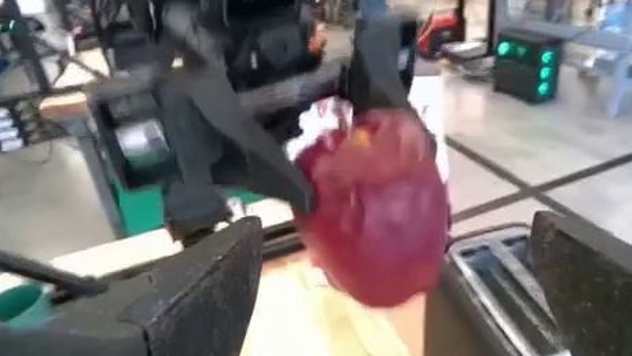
Operator: Quick one: depth of the apple at (375,206)?
A) 50.8 centimetres
B) 29.3 centimetres
C) 88.2 centimetres
D) 16.9 centimetres
Robot: D
Operator: What is the true 3D distance from the apple at (375,206) to the surface at (395,212)?
Robot: 0.8 centimetres.
Operator: Would the surface at (395,212) be more than 7 centimetres from the camera in this shot?
A) No
B) Yes
Robot: B
Operator: In three-dimensional space, how far apart are the surface at (529,197) and the surface at (570,113)?
A) 63.1 centimetres
B) 123.7 centimetres
Robot: B
Operator: Straight-line distance, the surface at (226,268) to the surface at (403,95)?
A) 15.9 centimetres
B) 33.1 centimetres
Robot: A
Operator: Give the depth of the surface at (529,197) relative to the camera.
A) 120.4 centimetres
B) 224.0 centimetres
C) 416.8 centimetres
Robot: B
Operator: From the surface at (155,145), how far is the surface at (596,66)?
A) 358.4 centimetres
B) 77.1 centimetres
C) 35.7 centimetres
D) 166.2 centimetres
Robot: A
